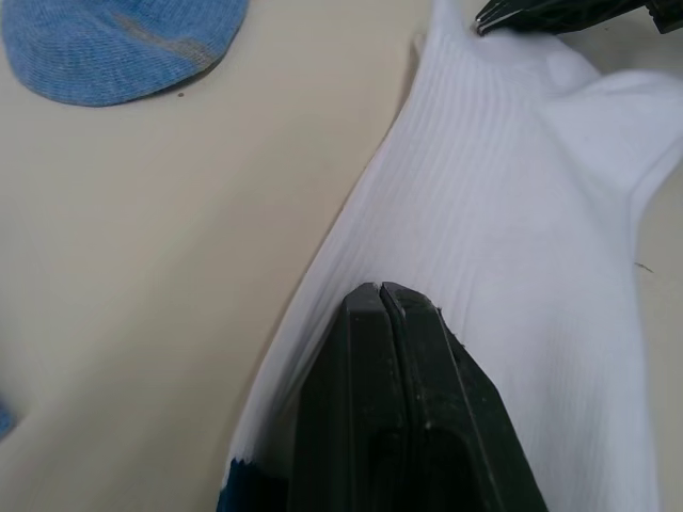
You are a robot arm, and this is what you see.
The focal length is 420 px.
The spot at pixel <177, 434> and the spot at pixel <191, 16>: how much farther off is the second one?
[a] 7.1 cm
[b] 3.3 cm

a

Guess how far the spot at pixel <657, 285> is from the lens.
[a] 6.0 cm
[b] 12.1 cm
[c] 1.5 cm
[d] 3.0 cm

b

In this picture, how far from the camera is the spot at pixel <645, 138>?
[a] 9.1 cm
[b] 5.8 cm
[c] 14.2 cm
[d] 22.3 cm

c

Is the spot at pixel <597, 384> more in the foreground than the spot at pixel <54, 40>?
[a] Yes
[b] No

a

How far apart, point to point, are the spot at pixel <191, 16> and the spot at pixel <645, 138>?
[a] 34.0 cm
[b] 16.9 cm

b

